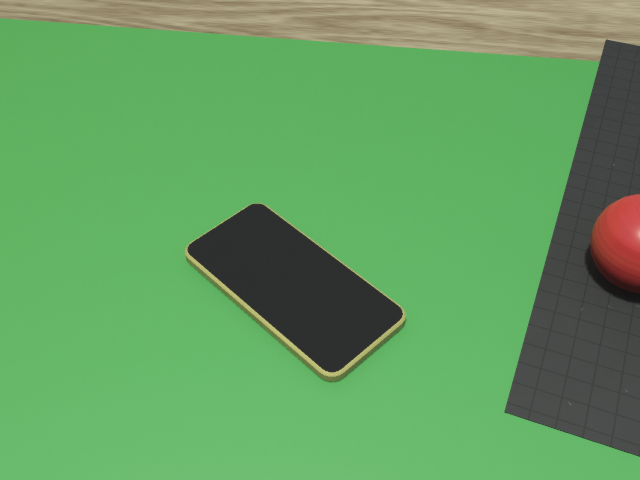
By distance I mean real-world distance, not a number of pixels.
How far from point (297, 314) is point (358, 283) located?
0.153 feet

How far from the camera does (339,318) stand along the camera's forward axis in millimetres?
488

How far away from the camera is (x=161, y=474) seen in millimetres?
426

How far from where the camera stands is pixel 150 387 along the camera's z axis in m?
0.464

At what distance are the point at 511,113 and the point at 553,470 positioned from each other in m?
0.318

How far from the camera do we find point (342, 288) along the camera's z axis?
0.505 meters

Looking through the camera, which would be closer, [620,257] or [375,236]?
[620,257]

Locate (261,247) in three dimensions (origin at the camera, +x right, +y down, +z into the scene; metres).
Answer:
(-0.040, 0.005, 0.530)

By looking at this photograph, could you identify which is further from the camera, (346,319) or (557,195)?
(557,195)

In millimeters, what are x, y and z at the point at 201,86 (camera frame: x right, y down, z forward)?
(-102, -133, 672)

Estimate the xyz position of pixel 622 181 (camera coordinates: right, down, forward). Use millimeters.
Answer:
(227, -44, 584)

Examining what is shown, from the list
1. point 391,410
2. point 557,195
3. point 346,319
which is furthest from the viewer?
point 557,195

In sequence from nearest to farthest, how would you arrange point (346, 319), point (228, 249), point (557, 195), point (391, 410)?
1. point (391, 410)
2. point (346, 319)
3. point (228, 249)
4. point (557, 195)

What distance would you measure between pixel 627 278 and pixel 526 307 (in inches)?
2.52

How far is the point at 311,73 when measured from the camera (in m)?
0.684

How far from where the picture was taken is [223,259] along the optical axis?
52.3 cm

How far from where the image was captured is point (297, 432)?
443mm

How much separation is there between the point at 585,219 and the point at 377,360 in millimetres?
196

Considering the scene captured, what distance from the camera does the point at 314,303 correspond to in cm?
49.6

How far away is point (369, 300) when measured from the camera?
1.632 feet

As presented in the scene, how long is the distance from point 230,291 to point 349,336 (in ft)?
0.277

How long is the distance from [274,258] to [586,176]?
0.249m

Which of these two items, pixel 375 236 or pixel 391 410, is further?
pixel 375 236
